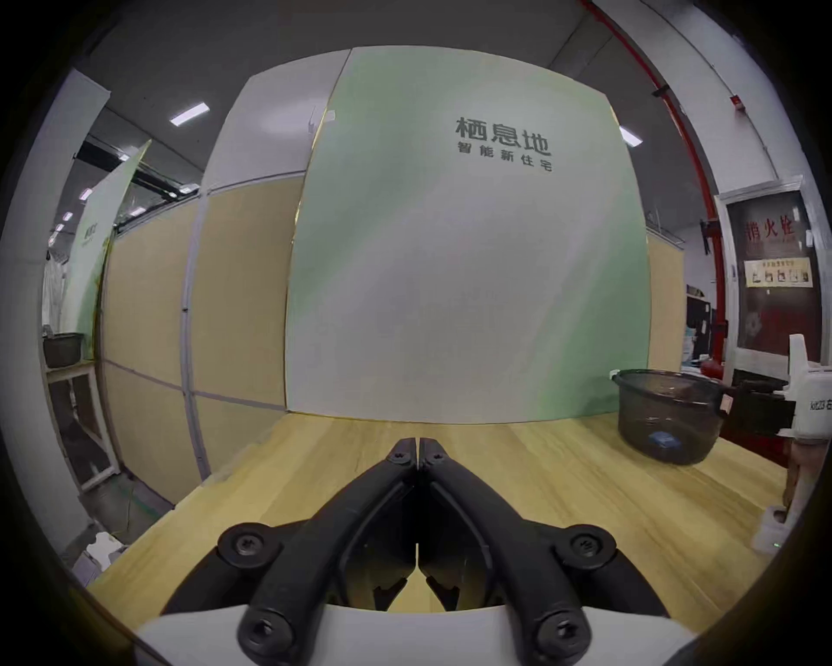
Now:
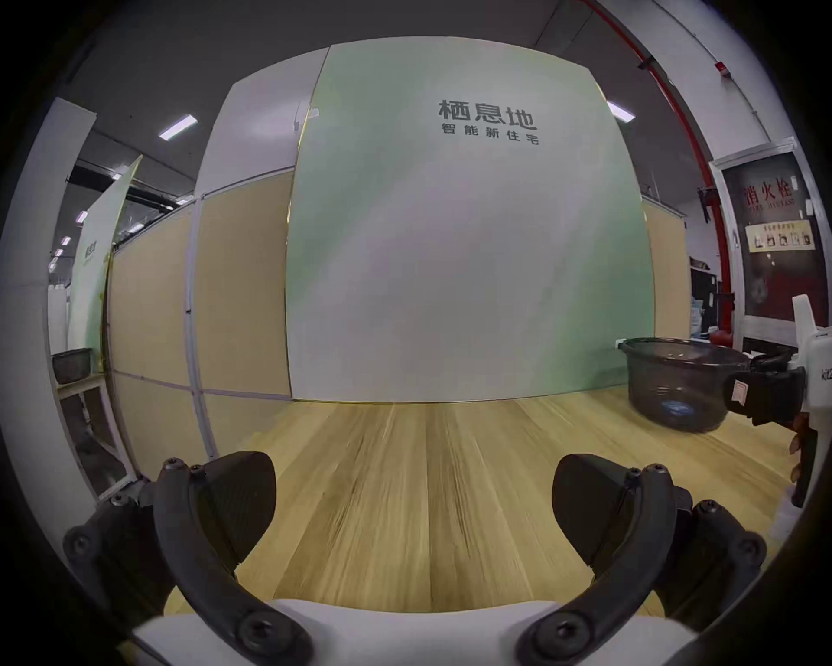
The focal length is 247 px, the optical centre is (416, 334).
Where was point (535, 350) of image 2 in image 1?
[531, 377]
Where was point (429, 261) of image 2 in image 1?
[434, 282]
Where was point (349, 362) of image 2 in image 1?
[347, 377]
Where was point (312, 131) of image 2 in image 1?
[327, 136]
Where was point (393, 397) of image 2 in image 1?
[389, 415]
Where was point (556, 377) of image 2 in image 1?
[550, 404]
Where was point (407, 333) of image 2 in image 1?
[408, 352]
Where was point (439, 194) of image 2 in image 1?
[450, 214]
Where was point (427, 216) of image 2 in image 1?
[437, 236]
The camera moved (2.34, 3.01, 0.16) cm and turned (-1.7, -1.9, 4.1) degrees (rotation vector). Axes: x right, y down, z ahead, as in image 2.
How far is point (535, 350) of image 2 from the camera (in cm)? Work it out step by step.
Match in image 1: (531, 377)
Lens distortion: too large to triangulate
Depth by eye: about 58.8 cm
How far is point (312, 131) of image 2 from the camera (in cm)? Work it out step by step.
Match in image 1: (327, 136)
Lens distortion: too large to triangulate
Depth by eye: about 53.4 cm
